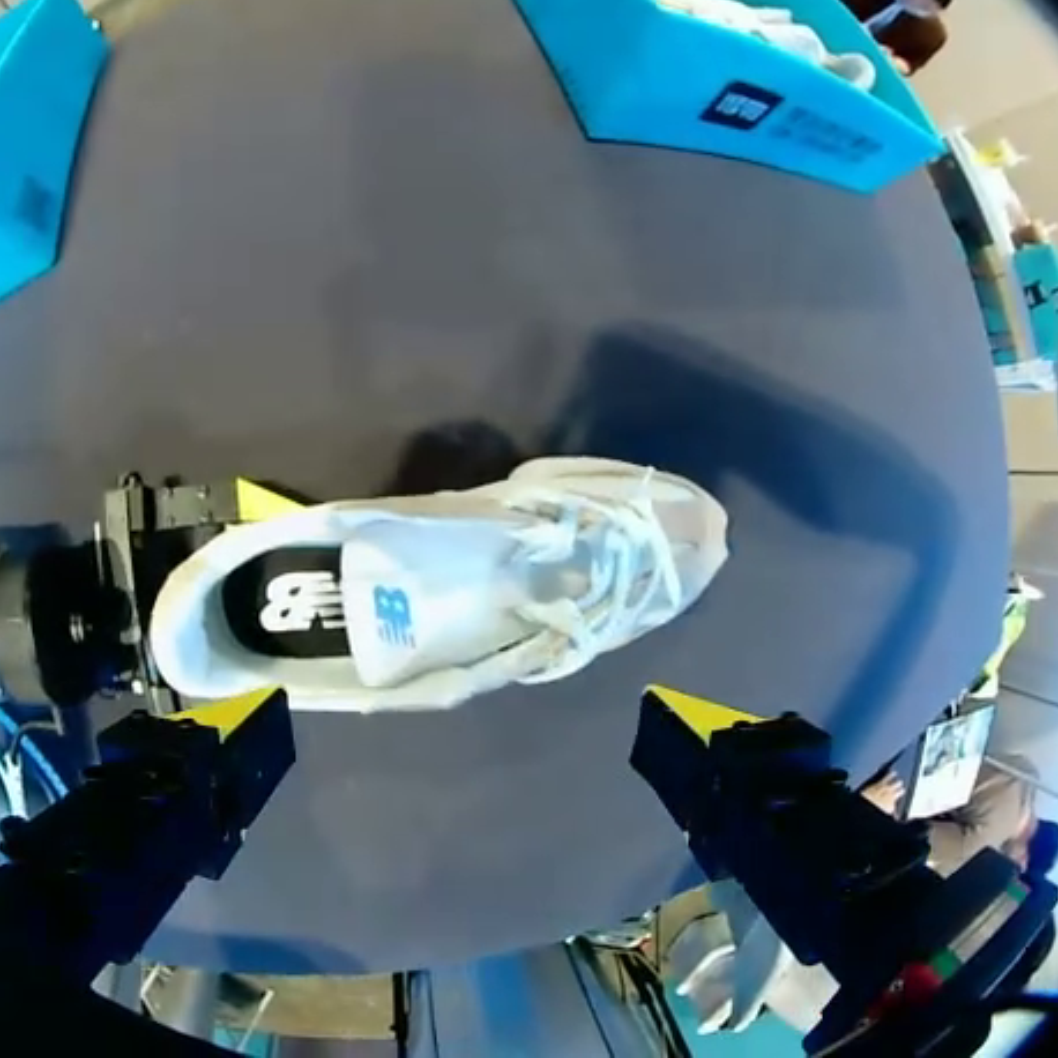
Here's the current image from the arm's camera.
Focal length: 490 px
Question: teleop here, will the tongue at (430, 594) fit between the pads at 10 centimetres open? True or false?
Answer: True.

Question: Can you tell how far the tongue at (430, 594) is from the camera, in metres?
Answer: ~0.185 metres.

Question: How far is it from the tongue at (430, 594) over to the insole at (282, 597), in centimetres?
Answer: ~8.8 centimetres.

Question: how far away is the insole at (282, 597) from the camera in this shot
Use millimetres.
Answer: ~226 millimetres.

